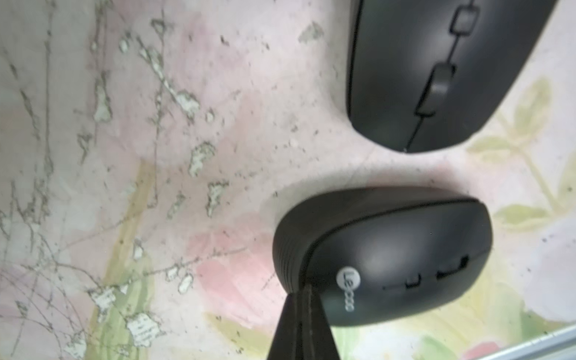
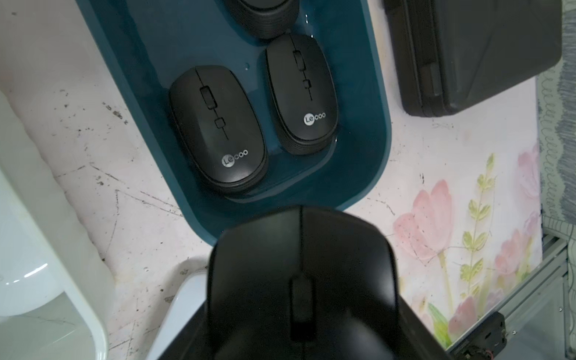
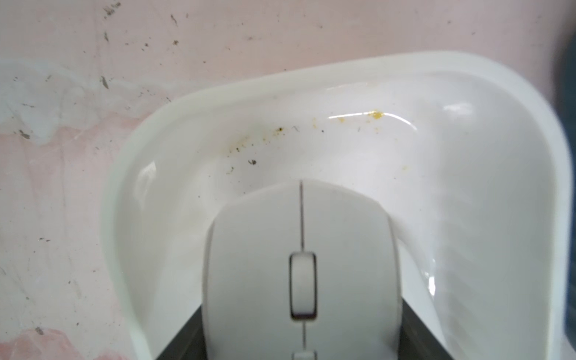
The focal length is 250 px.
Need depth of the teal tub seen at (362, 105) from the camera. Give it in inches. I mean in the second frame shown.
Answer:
Estimated at 7.9 inches.
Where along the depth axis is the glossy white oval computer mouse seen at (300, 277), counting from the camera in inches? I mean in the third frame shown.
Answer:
Approximately 2.6 inches.
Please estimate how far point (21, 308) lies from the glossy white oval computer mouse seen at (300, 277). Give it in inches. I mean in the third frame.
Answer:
I get 8.8 inches.
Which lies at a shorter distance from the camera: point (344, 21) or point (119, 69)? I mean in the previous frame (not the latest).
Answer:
I'd say point (119, 69).
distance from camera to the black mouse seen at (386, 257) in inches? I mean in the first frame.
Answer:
I'd estimate 3.7 inches.
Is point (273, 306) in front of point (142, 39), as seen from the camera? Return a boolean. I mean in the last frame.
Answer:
True
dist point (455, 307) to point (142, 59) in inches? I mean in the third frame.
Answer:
About 9.7 inches.
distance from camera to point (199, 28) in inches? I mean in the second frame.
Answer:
Its depth is about 7.5 inches.
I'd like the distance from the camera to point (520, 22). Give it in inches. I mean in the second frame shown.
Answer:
Somewhere near 8.7 inches.
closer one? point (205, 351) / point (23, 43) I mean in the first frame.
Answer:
That's point (23, 43).
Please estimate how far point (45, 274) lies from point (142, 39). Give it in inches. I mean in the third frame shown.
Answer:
Roughly 6.1 inches.
